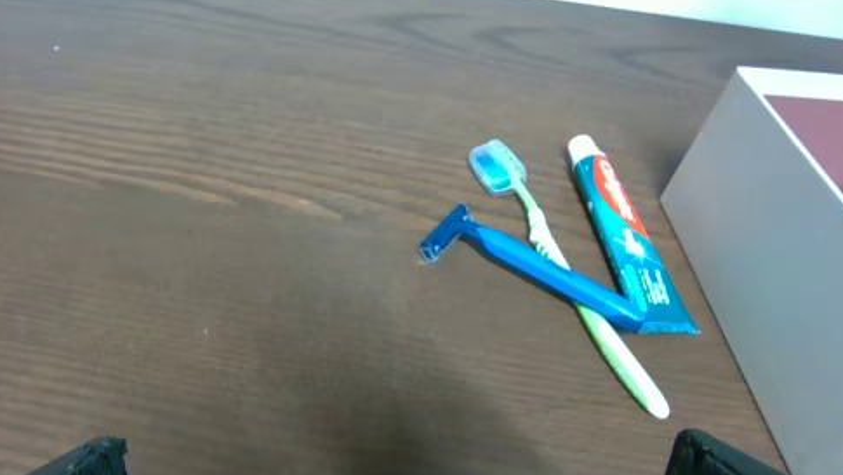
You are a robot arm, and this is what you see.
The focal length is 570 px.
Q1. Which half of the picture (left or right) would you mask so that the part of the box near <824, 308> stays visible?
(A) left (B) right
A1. (A)

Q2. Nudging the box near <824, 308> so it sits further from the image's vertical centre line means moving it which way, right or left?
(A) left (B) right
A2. (B)

